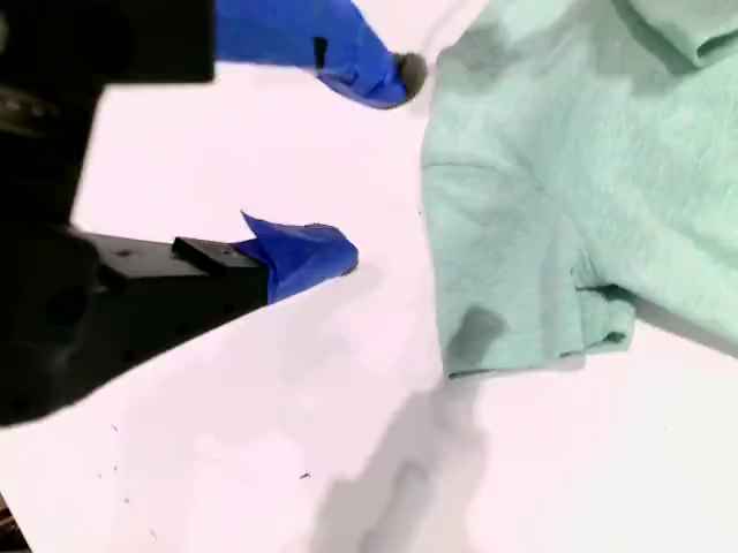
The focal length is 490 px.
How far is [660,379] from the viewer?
123 millimetres

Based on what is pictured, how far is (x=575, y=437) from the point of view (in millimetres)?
128

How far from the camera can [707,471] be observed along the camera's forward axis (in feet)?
0.369

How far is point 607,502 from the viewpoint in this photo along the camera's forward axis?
12.1cm

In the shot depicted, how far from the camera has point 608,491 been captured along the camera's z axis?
0.398ft

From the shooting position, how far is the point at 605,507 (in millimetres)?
121

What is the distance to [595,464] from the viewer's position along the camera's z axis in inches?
4.89

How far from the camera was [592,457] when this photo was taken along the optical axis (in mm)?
125
